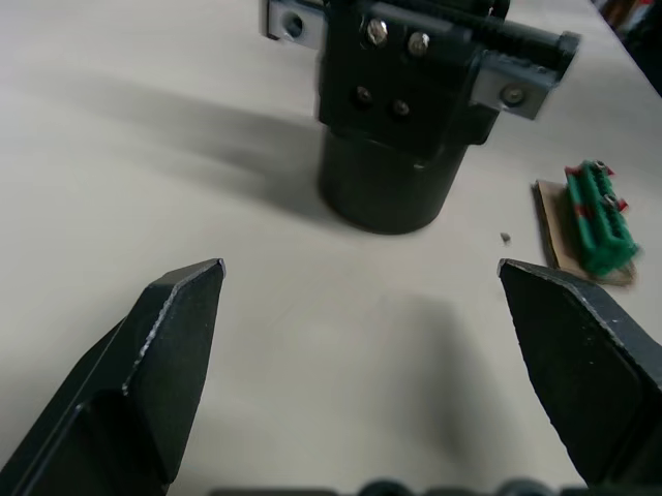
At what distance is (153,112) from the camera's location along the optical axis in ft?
0.574

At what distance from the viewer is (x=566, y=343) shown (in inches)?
2.94

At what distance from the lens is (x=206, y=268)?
8.8cm

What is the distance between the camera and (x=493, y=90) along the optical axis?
0.090 meters

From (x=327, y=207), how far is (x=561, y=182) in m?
0.103

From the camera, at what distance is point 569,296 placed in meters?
0.074

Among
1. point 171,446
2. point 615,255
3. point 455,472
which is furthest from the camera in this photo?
point 615,255

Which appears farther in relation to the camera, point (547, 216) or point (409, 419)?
point (547, 216)

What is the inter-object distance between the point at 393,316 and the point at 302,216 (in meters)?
0.049

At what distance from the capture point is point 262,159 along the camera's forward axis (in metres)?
0.162

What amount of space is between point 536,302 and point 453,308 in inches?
1.54

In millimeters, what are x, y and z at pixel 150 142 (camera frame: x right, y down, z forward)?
(-71, -42, 162)

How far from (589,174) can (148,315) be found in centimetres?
15.7

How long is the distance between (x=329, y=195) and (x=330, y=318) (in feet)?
0.160

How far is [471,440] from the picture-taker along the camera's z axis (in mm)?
97

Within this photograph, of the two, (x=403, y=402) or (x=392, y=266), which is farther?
(x=392, y=266)

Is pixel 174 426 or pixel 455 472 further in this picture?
pixel 455 472

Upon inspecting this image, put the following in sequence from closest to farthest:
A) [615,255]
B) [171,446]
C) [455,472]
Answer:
[171,446], [455,472], [615,255]

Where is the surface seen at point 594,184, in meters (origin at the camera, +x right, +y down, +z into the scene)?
(0.097, -0.023, 0.148)

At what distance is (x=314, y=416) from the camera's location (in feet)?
0.321

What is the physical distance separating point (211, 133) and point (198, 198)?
0.038 m

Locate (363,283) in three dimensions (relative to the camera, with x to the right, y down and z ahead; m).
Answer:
(0.011, 0.012, 0.128)

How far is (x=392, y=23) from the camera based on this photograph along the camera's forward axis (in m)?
0.085
